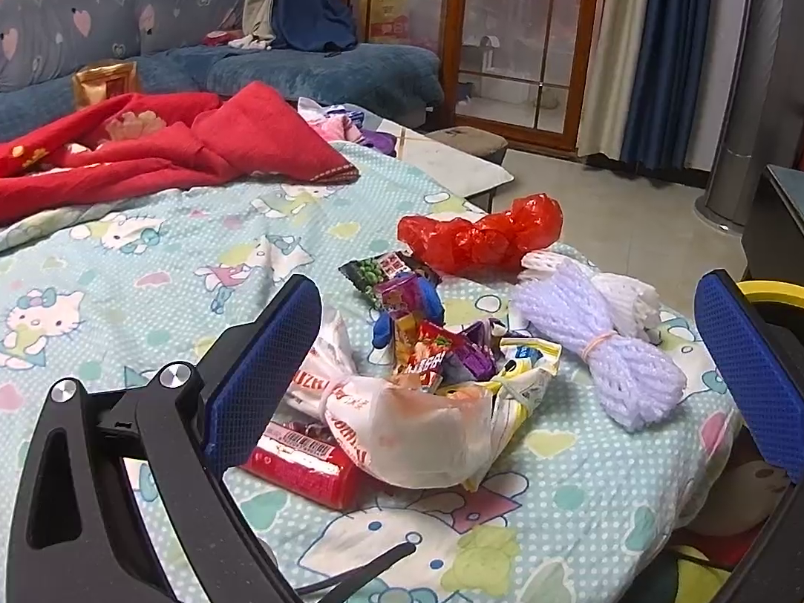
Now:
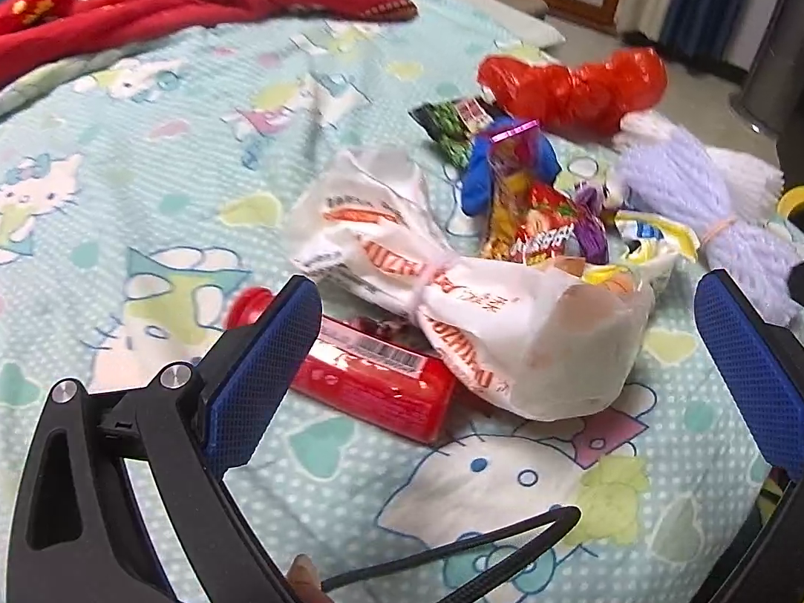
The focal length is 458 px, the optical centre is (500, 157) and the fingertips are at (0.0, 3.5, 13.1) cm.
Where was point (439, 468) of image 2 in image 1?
[344, 527]
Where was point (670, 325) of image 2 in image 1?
[553, 427]
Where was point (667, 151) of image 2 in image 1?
[556, 283]
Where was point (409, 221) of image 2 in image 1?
[319, 353]
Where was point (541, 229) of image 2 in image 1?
[424, 356]
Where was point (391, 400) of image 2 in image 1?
[307, 475]
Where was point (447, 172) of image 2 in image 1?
[372, 315]
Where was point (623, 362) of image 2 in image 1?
[458, 448]
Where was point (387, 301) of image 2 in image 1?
[309, 409]
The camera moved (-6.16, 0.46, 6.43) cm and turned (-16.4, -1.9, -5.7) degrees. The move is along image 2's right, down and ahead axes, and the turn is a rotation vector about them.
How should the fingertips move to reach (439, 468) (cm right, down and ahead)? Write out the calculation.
Same point in image 1: (344, 527)
Lens distortion: too large to triangulate
Estimated depth ≈ 13.9 cm
Right of the camera ≈ -2.3 cm
Down from the camera ≈ 11.5 cm
From the fingertips = (right, down, depth) − fingertips = (-2.3, 11.5, 13.9) − (0.0, 3.5, 13.1) = (-2.3, 8.0, 0.8) cm
Is that point where the fingertips would close? no
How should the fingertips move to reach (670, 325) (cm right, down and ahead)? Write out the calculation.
Same point in image 1: (553, 427)
Lens distortion: too large to triangulate
Estimated depth ≈ 21.8 cm
Right of the camera ≈ 8.9 cm
Down from the camera ≈ 8.9 cm
From the fingertips = (right, down, depth) − fingertips = (8.9, 8.9, 21.8) − (0.0, 3.5, 13.1) = (8.9, 5.4, 8.7) cm
Is that point where the fingertips would close? no
